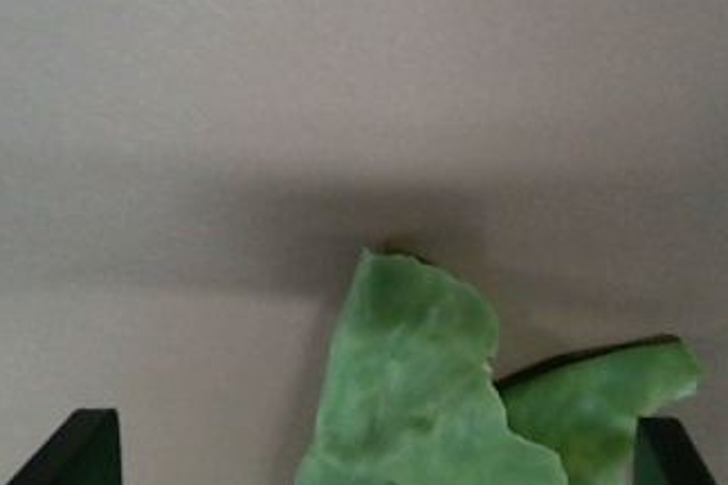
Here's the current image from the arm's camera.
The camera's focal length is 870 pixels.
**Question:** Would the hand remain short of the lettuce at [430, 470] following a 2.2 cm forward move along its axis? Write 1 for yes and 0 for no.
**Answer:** 1

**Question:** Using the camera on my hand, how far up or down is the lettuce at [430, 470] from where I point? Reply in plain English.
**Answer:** 2.2 cm down in the tool frame.

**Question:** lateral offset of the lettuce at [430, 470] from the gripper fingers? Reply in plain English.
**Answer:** I'd say 0.9 cm to the right.

